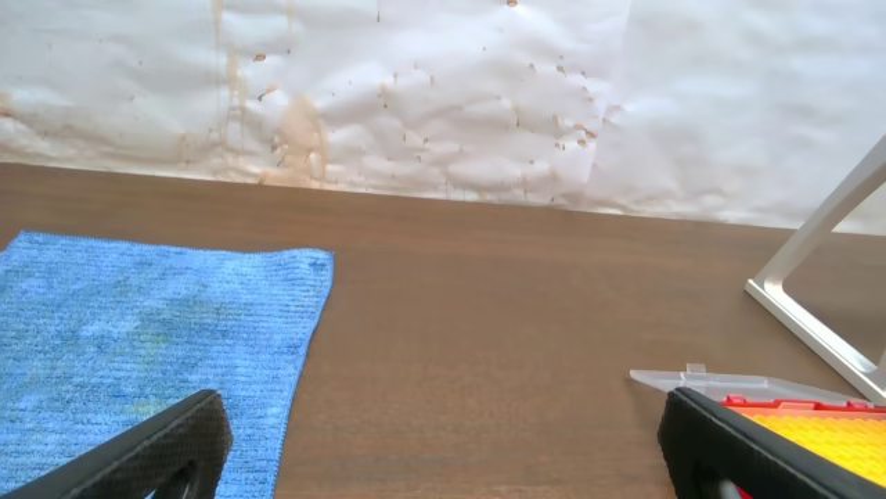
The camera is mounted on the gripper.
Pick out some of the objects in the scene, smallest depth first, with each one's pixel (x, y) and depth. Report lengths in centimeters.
1. blue cloth: [98, 337], 32.5 cm
2. white metal stand: [870, 173], 37.1 cm

